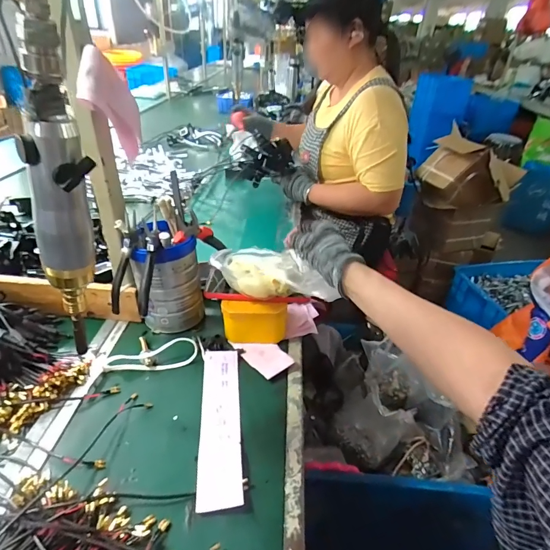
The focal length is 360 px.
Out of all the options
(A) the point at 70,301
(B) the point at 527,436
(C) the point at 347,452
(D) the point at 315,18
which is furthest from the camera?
(D) the point at 315,18

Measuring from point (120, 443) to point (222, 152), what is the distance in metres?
1.46

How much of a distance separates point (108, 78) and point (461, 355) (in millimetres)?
463

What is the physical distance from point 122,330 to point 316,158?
730mm

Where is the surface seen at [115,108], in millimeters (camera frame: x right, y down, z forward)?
(-183, -192, 415)

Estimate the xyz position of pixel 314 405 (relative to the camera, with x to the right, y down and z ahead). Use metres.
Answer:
(0.087, 0.288, 0.795)

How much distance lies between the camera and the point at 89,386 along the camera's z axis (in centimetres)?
48.7

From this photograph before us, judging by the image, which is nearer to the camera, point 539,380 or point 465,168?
point 539,380

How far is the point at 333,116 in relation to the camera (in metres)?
1.05

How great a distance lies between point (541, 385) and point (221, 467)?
12.53 inches

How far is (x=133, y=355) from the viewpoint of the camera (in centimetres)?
52.0

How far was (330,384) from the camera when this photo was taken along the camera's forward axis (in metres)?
0.84

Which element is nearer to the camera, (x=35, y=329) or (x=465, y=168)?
(x=35, y=329)

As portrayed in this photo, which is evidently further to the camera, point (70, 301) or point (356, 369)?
point (356, 369)

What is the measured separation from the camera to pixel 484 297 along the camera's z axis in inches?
61.19

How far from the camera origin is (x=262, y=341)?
567 mm

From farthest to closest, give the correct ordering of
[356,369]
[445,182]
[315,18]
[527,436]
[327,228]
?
1. [445,182]
2. [315,18]
3. [356,369]
4. [327,228]
5. [527,436]

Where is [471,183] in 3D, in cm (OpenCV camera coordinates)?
(86.1, -40.0, 158.3)

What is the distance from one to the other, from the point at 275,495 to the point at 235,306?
0.25 meters

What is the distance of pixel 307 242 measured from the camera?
1.414ft

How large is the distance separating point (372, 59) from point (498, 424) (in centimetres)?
108.5

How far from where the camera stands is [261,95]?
263.7 centimetres

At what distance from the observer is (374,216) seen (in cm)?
110.3
